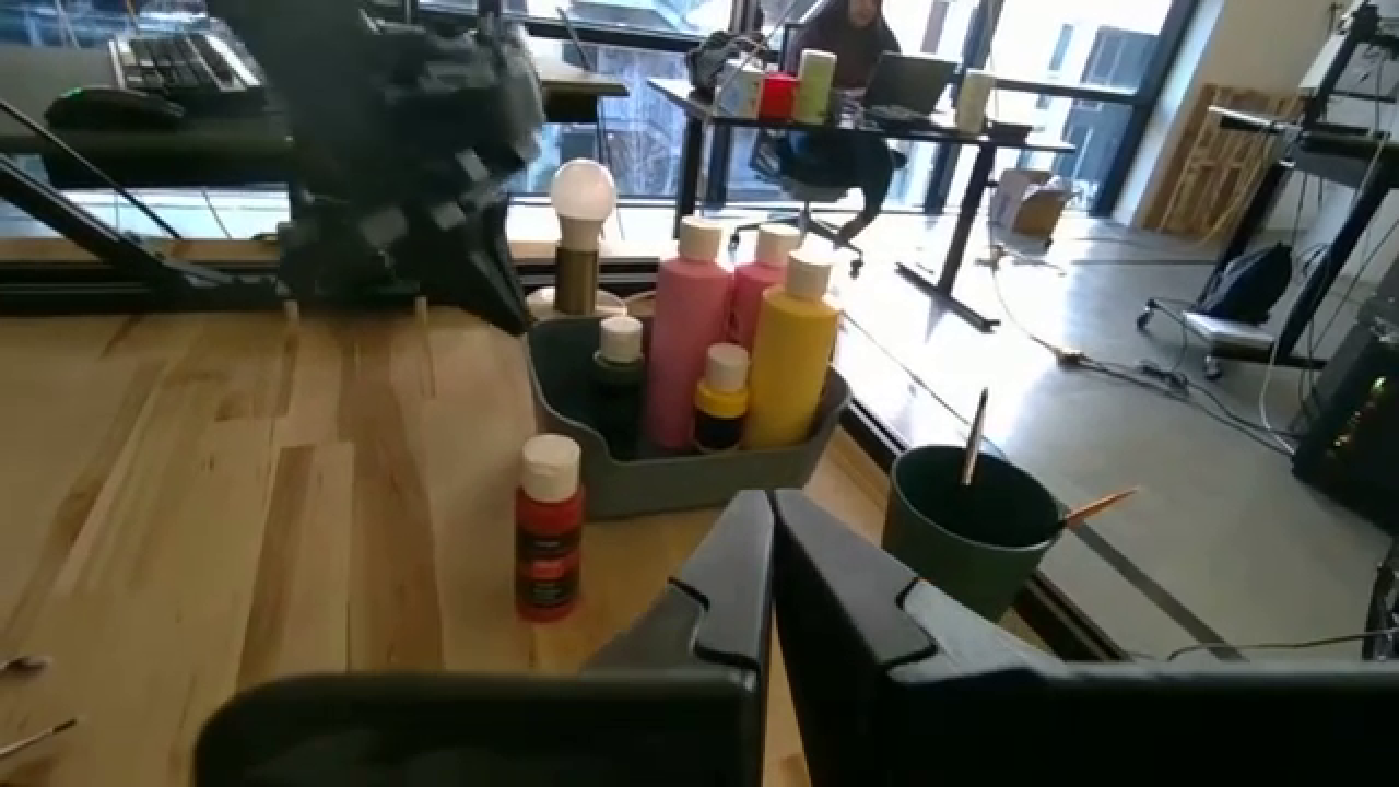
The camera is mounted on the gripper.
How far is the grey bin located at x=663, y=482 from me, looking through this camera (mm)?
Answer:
Close to 435 millimetres.
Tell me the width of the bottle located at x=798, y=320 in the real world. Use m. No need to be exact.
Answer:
I'd estimate 0.05 metres.
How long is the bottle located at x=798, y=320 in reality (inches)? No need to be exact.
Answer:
I make the bottle located at x=798, y=320 about 5 inches.
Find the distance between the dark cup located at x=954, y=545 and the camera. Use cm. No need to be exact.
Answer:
I'd estimate 31 centimetres.
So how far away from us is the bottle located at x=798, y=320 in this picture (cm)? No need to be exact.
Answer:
Depth: 43 centimetres.
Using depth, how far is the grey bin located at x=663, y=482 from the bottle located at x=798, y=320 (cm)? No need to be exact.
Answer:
It comes to 13 centimetres.
